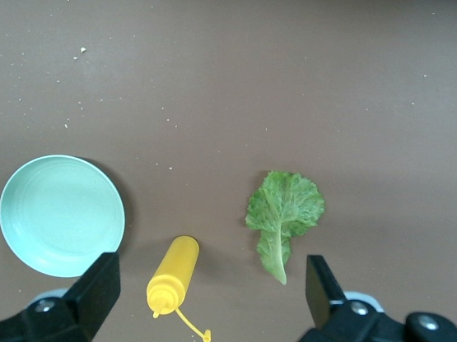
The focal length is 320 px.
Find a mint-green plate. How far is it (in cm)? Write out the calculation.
Position in the image: (62, 214)
Edge pixels: (11, 249), (109, 180)
Span in pixels = sqrt((109 - 11)**2 + (249 - 180)**2) = 120 px
Physical span ~ 19.4 cm
Depth = focal length * physical span / span in pixels = 320 * 19.4 / 120 = 51.7 cm
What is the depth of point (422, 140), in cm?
49.8
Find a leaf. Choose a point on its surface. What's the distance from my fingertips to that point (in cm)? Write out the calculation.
Where the fingertips would meet: pixel (215, 261), depth ~ 16.4 cm
Leaf: pixel (286, 205), depth ~ 49.5 cm
Forward = object depth - fingertip depth = 49.5 - 16.4 = 33.1 cm
Right of the fingertips ~ 8.9 cm
Down from the fingertips ~ 3.3 cm
Total distance = sqrt(forward**2 + right**2 + down**2) = sqrt(33.1**2 + 8.9**2 + 3.3**2) = 34.4 cm
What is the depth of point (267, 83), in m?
0.492
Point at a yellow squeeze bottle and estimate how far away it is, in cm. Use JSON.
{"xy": [167, 286], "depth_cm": 37.3}
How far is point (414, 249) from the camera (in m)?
0.518
